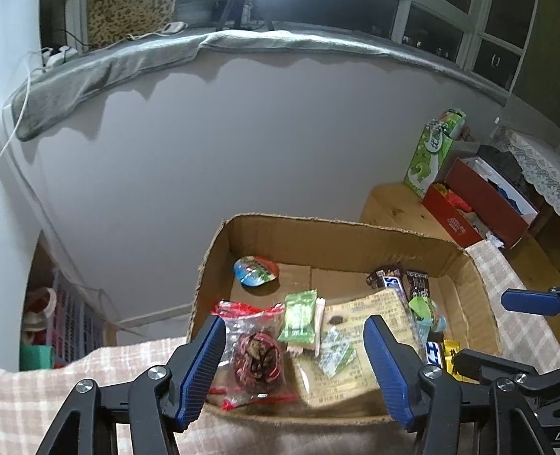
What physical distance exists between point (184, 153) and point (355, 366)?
512 millimetres

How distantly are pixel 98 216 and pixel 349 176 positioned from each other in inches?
26.85

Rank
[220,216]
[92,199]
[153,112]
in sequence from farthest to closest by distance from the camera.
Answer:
[220,216], [92,199], [153,112]

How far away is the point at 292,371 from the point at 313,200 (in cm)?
63.6

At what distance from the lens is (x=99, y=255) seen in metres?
0.603

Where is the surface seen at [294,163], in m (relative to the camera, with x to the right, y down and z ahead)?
(0.035, -0.160, 0.655)

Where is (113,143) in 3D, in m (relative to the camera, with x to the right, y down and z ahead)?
(-0.335, -0.174, 0.442)

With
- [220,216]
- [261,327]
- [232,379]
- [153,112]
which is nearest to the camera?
[232,379]

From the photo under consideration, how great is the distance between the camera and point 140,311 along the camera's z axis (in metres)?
0.826

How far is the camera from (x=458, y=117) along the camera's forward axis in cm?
63.9

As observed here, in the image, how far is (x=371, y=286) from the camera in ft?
0.877

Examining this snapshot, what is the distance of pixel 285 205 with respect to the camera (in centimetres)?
74.8

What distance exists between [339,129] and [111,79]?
52.5 centimetres

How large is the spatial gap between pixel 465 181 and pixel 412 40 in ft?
3.871

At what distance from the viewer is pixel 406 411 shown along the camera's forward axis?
0.057 m

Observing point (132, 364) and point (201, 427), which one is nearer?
point (201, 427)

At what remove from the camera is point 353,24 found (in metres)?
1.072

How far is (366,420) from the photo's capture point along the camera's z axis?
0.127 metres

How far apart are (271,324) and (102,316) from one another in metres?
0.882

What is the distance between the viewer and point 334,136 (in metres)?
0.635

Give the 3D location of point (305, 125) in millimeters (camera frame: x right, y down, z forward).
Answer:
(57, -238, 589)

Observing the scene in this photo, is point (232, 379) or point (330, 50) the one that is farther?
point (330, 50)

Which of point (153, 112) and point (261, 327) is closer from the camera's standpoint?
point (261, 327)
